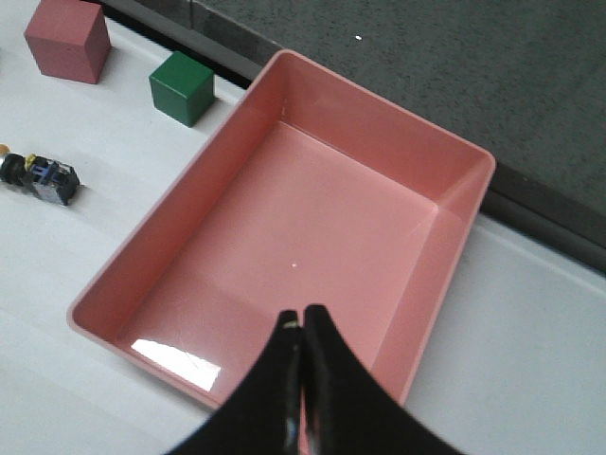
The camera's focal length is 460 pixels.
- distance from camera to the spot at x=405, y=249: 48.7 centimetres.
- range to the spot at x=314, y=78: 44.5 centimetres.
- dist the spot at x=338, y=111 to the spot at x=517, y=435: 35.0 centimetres.
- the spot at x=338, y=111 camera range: 46.7 centimetres.
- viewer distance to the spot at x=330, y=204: 49.5 centimetres.
